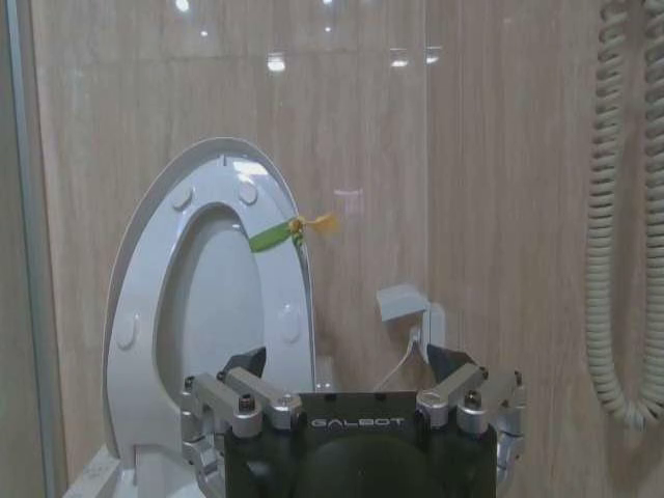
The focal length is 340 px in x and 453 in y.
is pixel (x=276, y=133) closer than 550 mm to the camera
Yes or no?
No.

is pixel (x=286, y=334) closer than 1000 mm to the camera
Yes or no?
Yes.

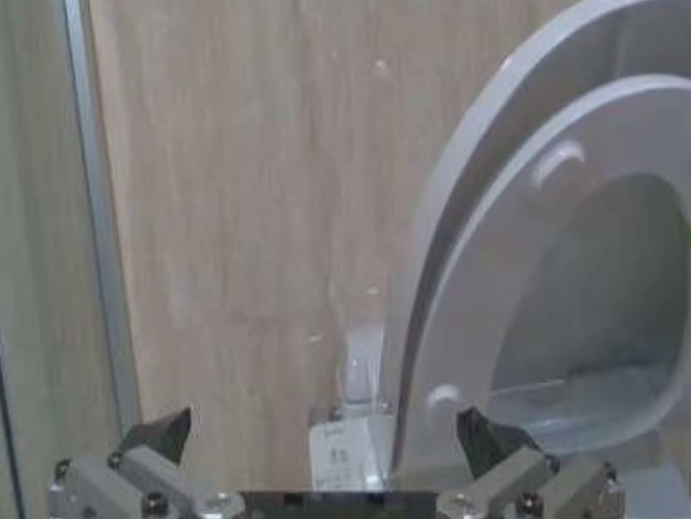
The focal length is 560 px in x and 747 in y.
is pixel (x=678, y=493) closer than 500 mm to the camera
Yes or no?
No.

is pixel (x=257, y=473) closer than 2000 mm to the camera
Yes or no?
Yes.

